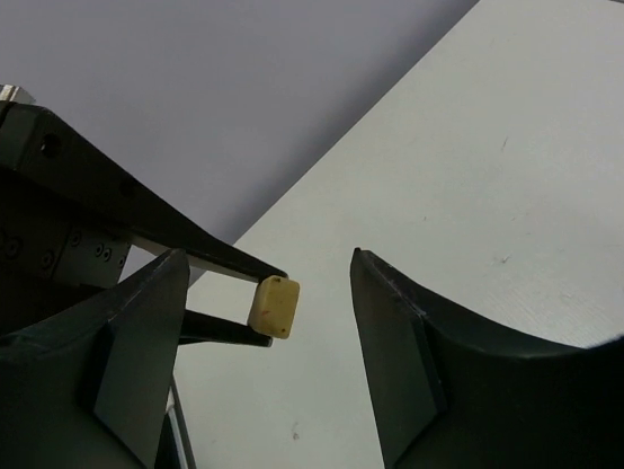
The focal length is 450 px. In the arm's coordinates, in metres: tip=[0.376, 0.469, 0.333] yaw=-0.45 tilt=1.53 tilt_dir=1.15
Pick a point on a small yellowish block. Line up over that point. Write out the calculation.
Small yellowish block: at (273, 310)
Spot straight below the gripper: (511, 423)
Gap right in the image ≈ -0.020 m
Gap up in the image ≈ -0.002 m
Image right, in the arm's axes = (cos(yaw), sin(yaw)) = (cos(-0.45), sin(-0.45)) = (0.900, -0.435)
Image up, in the arm's axes = (-sin(yaw), cos(yaw)) = (0.435, 0.900)
Move = gap right * image right + gap up * image up = -0.020 * (0.900, -0.435) + (-0.002) * (0.435, 0.900) = (-0.019, 0.007) m
New position = tip + move = (0.376, 0.469) + (-0.019, 0.007) = (0.357, 0.476) m
Distance to move = sqrt((-0.019)^2 + 0.007^2) = 0.02025 m
Lined up already (within 0.02 m)? 0.02025 >= 0.02, so no
